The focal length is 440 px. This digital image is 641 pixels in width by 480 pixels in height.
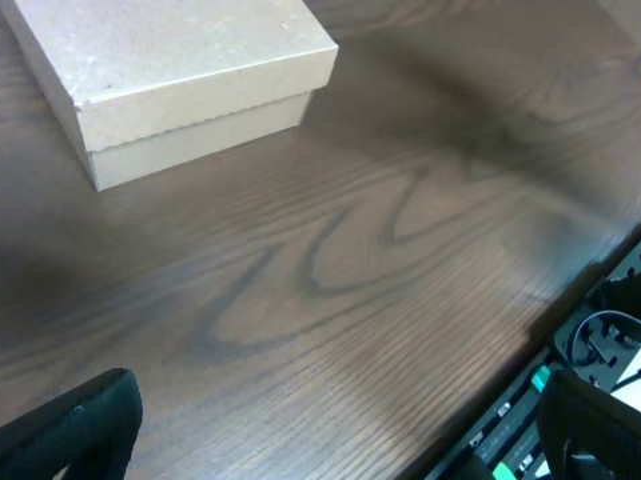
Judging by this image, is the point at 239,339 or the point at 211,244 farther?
the point at 211,244

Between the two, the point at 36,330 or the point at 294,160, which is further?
the point at 294,160

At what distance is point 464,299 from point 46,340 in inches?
13.19

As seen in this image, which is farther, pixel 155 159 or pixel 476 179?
pixel 476 179

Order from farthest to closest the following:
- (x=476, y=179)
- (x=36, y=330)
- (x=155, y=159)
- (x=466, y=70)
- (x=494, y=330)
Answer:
(x=466, y=70) > (x=476, y=179) > (x=494, y=330) > (x=155, y=159) > (x=36, y=330)

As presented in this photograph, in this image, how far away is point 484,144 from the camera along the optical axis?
505 mm

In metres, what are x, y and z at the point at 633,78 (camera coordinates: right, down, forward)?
(0.523, -0.271, 0.699)

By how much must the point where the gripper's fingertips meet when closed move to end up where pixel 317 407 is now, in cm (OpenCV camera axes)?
(-0.5, 9.0, 22.6)

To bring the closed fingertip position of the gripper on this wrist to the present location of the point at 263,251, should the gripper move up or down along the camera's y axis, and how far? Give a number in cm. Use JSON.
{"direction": "up", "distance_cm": 2.5}

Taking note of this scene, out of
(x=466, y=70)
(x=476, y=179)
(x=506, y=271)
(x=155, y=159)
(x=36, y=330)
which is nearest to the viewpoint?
(x=36, y=330)

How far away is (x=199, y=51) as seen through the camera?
11.49 inches

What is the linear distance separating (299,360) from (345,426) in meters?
0.06

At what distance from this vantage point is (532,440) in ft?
1.12

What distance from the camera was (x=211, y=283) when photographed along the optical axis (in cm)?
33.5

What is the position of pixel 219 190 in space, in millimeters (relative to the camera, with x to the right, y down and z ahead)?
(-85, -42, 371)

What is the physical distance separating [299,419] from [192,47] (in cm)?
26.9

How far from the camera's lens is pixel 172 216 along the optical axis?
1.142 feet

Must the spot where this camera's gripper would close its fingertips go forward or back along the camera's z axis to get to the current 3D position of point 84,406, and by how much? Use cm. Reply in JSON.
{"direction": "back", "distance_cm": 1.7}

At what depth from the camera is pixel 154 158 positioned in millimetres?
333

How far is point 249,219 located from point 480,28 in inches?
18.51

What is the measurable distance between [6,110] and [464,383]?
0.43 m

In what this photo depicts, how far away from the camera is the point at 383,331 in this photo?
36.4cm

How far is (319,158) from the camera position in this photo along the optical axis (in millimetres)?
419

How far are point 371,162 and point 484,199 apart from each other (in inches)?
5.29

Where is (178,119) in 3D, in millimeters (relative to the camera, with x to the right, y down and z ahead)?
(-98, -83, 301)

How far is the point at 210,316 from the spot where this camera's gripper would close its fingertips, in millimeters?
246

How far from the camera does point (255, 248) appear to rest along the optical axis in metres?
0.36
